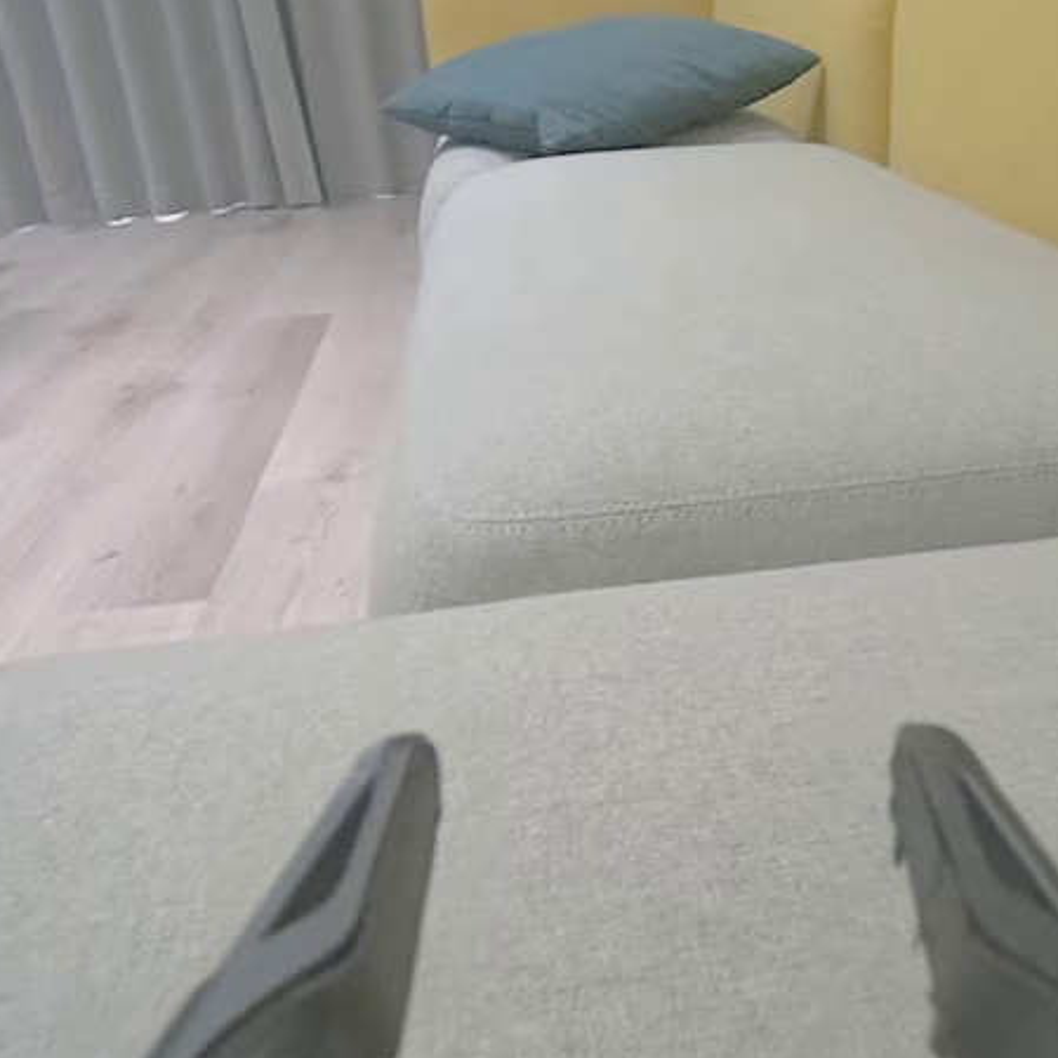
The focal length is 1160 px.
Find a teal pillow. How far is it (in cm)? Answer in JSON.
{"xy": [623, 81], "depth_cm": 155.6}
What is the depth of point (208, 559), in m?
1.335
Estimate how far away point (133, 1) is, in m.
3.132
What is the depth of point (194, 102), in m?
3.281
